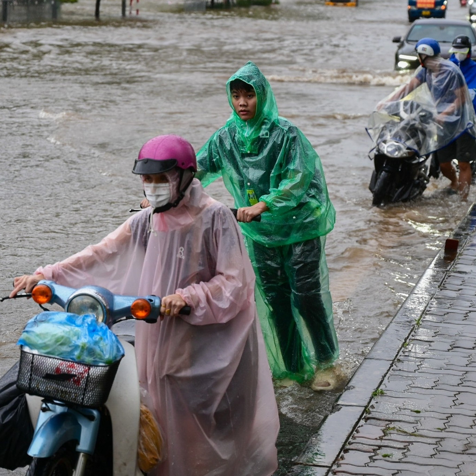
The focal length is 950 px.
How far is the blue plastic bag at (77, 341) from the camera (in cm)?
294.3
